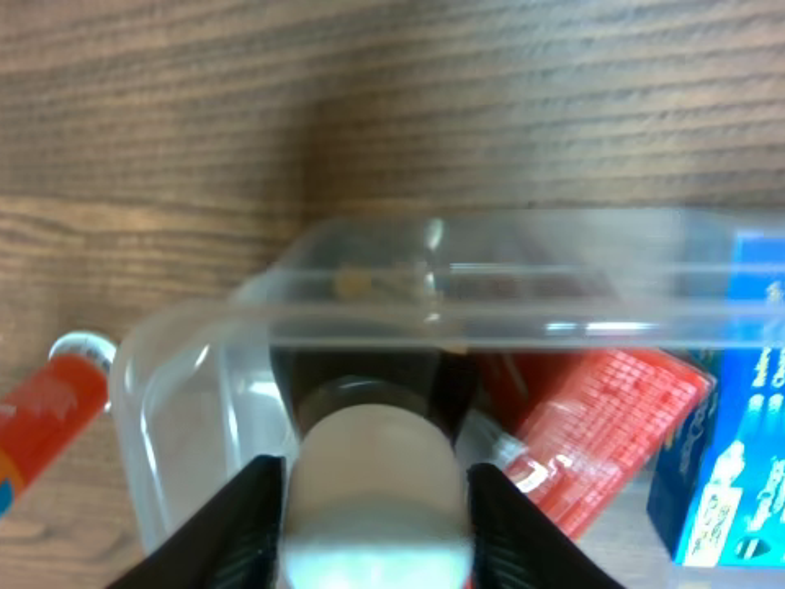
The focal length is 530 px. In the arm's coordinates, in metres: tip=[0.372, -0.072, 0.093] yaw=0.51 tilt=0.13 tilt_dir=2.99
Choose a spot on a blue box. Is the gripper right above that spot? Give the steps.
Blue box: pixel (772, 488)
Where the gripper would land: (368, 484)
Error right in the image ≈ 0.117 m
Error up in the image ≈ -0.046 m
Image right, in the arm's axes = (cos(yaw), sin(yaw)) = (cos(0.51), sin(0.51)) = (0.873, 0.488)
Image up, in the arm's axes = (-sin(yaw), cos(yaw)) = (-0.488, 0.873)
Move = error right * image right + error up * image up = 0.117 * (0.873, 0.488) + (-0.046) * (-0.488, 0.873) = (0.125, 0.017) m
Target = tip + move = (0.372, -0.072) + (0.125, 0.017) = (0.497, -0.055) m
Length of the move = sqrt(0.125^2 + 0.017^2) = 0.126 m
Lined up (within 0.02 m)? 0.126 >= 0.02, so no
